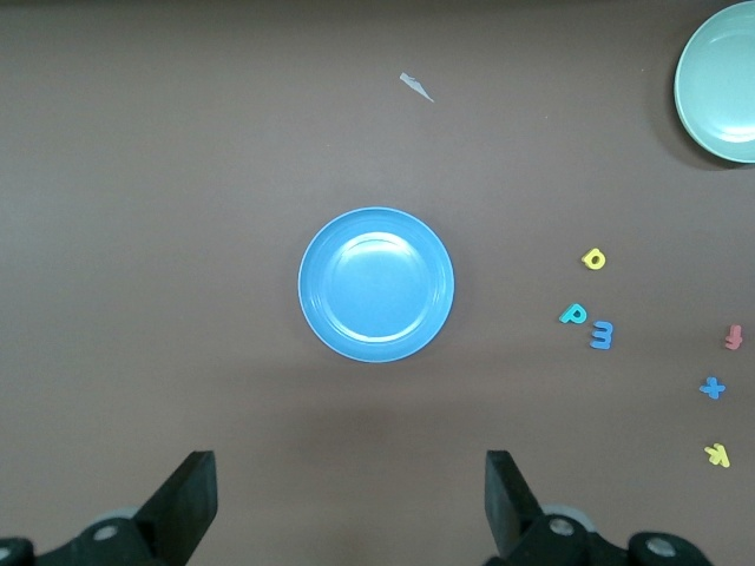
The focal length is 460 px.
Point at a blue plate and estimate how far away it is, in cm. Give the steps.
Pixel: (375, 271)
Opposite edges: (299, 284), (453, 284)
Span in pixels = 453 − 299 = 154 px
Real span ≈ 19.6 cm
Depth = focal length × real span / span in pixels = 460 × 19.6 / 154 = 58.5 cm
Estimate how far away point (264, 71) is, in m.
0.585
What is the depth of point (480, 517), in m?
0.622
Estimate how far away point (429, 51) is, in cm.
58.5
